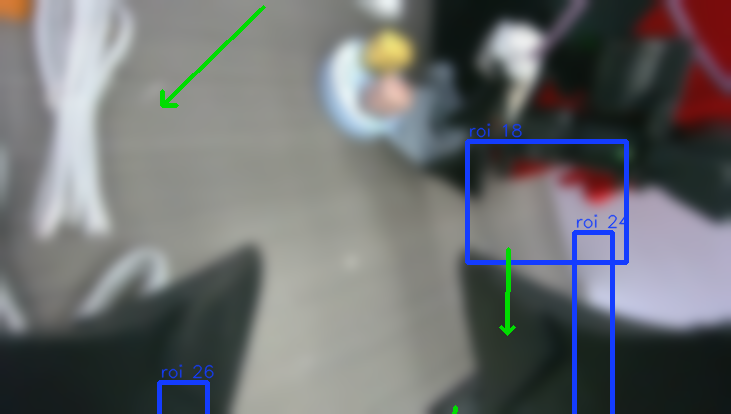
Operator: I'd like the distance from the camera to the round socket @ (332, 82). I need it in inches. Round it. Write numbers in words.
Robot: Fifteen inches
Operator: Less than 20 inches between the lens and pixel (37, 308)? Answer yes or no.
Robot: Yes
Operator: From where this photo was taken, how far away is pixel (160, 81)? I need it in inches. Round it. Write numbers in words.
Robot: Twelve inches
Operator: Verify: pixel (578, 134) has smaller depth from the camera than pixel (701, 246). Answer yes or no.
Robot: Yes
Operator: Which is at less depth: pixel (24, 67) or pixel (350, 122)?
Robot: Pixel (24, 67)
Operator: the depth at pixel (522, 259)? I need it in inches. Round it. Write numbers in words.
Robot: Twenty-four inches
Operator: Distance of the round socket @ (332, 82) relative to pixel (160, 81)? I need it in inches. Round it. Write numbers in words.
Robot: Six inches
